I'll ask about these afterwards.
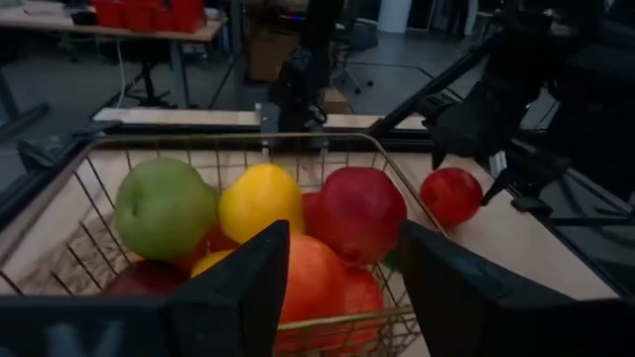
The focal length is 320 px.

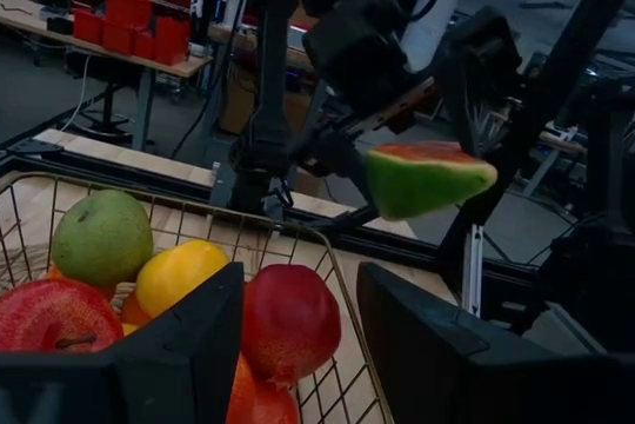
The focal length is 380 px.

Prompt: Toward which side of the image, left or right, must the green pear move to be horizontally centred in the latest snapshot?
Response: right

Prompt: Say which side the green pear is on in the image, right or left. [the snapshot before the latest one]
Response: left

